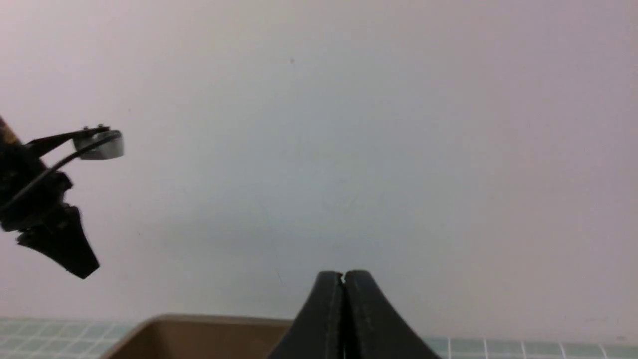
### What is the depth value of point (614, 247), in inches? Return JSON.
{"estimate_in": 22.5}

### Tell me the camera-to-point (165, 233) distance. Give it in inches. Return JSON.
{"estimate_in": 28.3}

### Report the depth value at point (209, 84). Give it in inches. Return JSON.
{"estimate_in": 24.4}

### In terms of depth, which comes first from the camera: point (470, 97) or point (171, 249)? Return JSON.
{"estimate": "point (470, 97)"}

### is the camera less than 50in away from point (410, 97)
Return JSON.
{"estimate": true}

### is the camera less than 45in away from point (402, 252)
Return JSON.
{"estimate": true}

